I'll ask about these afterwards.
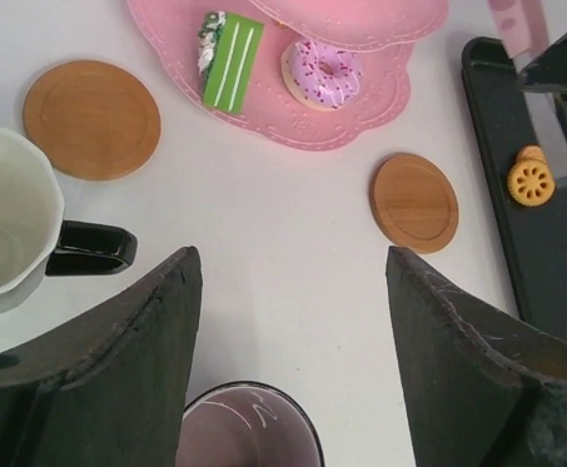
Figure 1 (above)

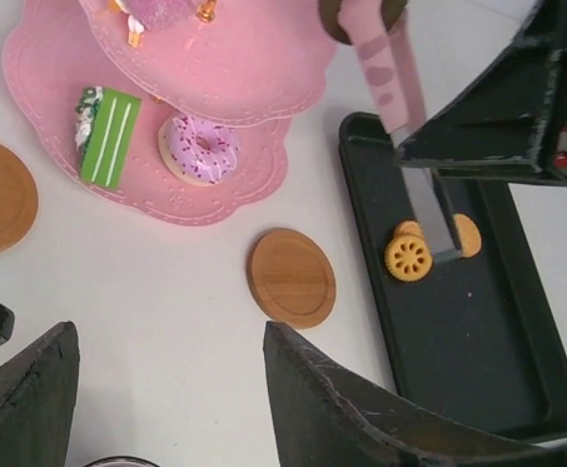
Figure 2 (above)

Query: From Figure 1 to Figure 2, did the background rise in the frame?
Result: no
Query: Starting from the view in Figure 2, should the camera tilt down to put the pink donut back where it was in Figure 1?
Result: yes
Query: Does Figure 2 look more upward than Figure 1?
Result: yes
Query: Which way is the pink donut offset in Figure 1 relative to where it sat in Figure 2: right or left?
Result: right
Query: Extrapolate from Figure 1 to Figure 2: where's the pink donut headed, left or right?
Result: left
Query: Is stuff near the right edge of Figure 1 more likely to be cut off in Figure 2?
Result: no
